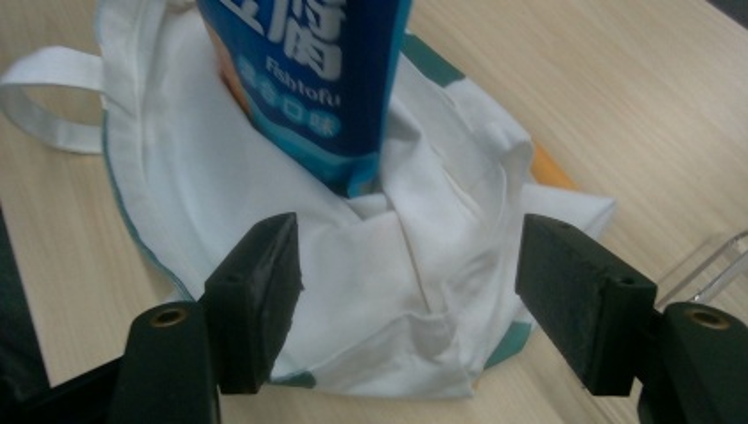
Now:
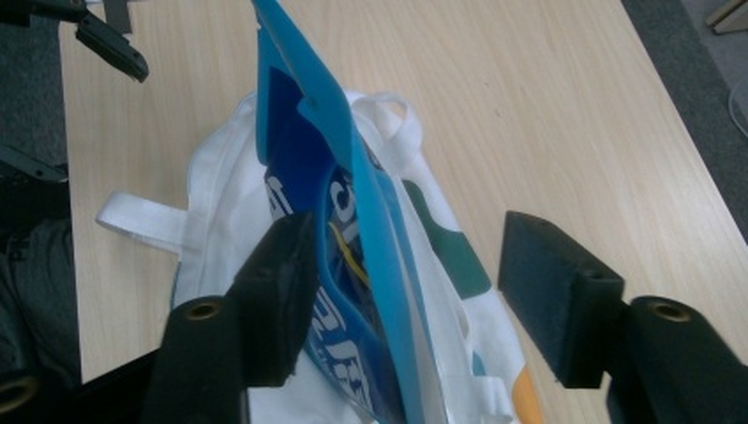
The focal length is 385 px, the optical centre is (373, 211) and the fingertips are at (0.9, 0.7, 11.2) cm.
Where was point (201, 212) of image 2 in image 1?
[124, 74]
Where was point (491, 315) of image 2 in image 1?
[476, 100]
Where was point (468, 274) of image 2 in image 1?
[438, 68]
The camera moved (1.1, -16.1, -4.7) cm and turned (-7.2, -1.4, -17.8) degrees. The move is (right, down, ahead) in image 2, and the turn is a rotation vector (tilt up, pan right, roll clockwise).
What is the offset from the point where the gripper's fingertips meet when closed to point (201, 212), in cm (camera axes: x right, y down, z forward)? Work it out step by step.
Same point in image 1: (124, 74)
Lens distortion: small
Corrected for the turn = (124, 74) rotated by (7.2, 1.4, 17.8) degrees = (185, -54)
Shift in y = -54 - 212 = -266 px
Pixels from centre = -54 - 211 = -265 px
Depth = (focal length · move down - pixels from centre · move ahead) / shift = (385 · (-16.1) - (-265) · (-4.7)) / (-266) = (-6198.5 - 1245.5) / (-266) = -7444 / (-266) = 28.0 cm
Right of the camera = (x - centre x) · depth / focal length = (201 - 373) · 28.0 / 385 = -12.5 cm
Down from the camera = (y - centre y) · depth / focal length = (212 - 211) · 28.0 / 385 = 0.1 cm
Offset = (right, down, depth) - fingertips = (-12.5, 0.1, 28.0) - (0.9, 0.7, 11.2) = (-13.4, -0.6, 16.8) cm
Between the fingers? no
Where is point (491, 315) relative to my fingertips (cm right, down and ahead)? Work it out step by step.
Same point in image 1: (476, 100)
Lens distortion: small
Corrected for the turn = (476, 100) rotated by (7.2, 1.4, 17.8) degrees = (529, 86)
Shift in y = 86 - 315 = -229 px
Pixels from centre = 86 - 211 = -125 px
Depth = (focal length · move down - pixels from centre · move ahead) / shift = (385 · (-16.1) - (-125) · (-4.7)) / (-229) = (-6198.5 - 587.5) / (-229) = -6786 / (-229) = 29.6 cm
Right of the camera = (x - centre x) · depth / focal length = (491 - 373) · 29.6 / 385 = 9.1 cm
Down from the camera = (y - centre y) · depth / focal length = (315 - 211) · 29.6 / 385 = 8.0 cm
Offset = (right, down, depth) - fingertips = (9.1, 8.0, 29.6) - (0.9, 0.7, 11.2) = (8.2, 7.3, 18.4) cm
Between the fingers? no
